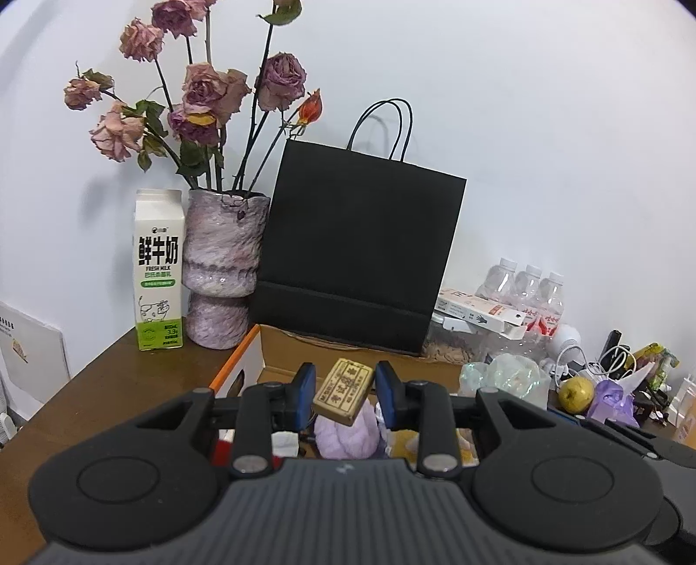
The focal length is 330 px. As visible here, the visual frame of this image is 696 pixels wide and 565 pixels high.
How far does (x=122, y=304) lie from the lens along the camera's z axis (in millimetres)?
576

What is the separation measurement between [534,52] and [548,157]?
0.227 meters

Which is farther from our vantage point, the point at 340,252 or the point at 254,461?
the point at 340,252

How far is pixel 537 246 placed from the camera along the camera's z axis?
551 millimetres

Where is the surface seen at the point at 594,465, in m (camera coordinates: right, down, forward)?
(0.053, 0.038, 0.046)

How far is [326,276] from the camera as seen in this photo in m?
0.449

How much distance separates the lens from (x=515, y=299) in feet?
1.817

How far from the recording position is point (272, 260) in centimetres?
44.1

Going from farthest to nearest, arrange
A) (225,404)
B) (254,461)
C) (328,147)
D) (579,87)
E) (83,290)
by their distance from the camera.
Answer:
1. (83,290)
2. (579,87)
3. (328,147)
4. (225,404)
5. (254,461)

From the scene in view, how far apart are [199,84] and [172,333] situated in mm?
347

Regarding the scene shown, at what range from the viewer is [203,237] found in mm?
414

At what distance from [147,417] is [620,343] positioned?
945 mm

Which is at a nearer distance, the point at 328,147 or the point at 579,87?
the point at 328,147

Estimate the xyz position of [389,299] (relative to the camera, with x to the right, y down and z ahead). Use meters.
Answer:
(0.061, 0.014, 0.456)

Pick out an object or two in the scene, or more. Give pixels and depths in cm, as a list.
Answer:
- gold block (343, 391): 14.6 cm

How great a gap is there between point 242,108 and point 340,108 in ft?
0.559

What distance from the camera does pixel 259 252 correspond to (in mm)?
465

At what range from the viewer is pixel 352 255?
0.441 metres
